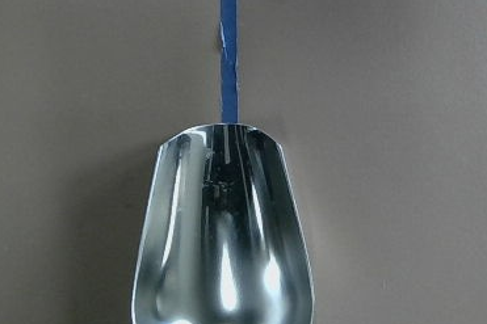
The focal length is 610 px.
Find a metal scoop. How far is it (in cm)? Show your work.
Position in the image: (222, 285)
Endpoints: (135, 280), (310, 280)
Span in the image = 310 − 135 = 175 px
True span ≈ 9.6 cm
Depth = focal length × true span ÷ span in the image = 610 × 9.6 ÷ 175 = 33.5 cm
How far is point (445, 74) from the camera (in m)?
0.353
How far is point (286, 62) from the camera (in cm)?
36.1
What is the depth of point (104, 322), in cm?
37.1
